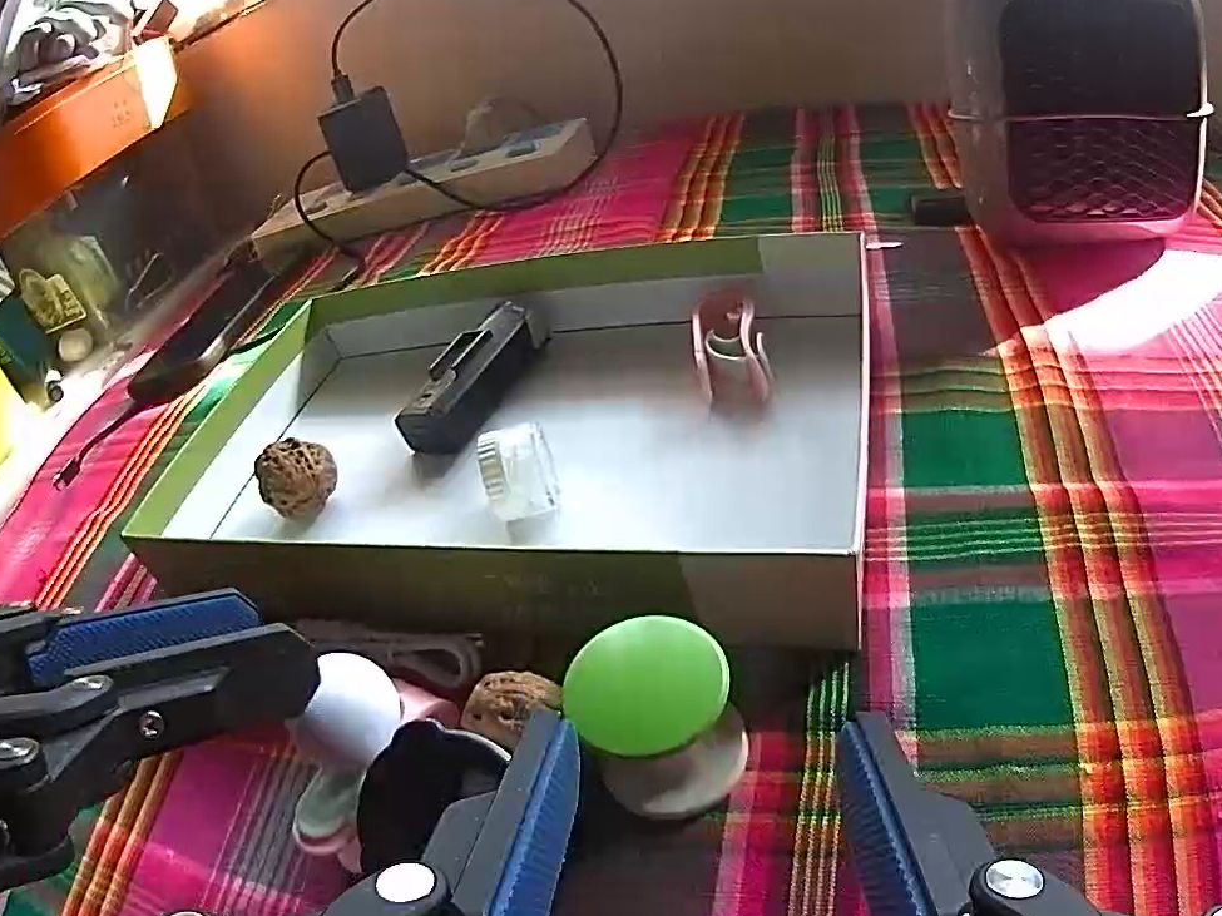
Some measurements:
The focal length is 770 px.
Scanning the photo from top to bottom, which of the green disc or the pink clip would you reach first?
The pink clip
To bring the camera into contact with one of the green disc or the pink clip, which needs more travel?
The pink clip
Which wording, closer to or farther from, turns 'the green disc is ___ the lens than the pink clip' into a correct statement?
Closer to
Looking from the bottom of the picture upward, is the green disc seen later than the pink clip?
No
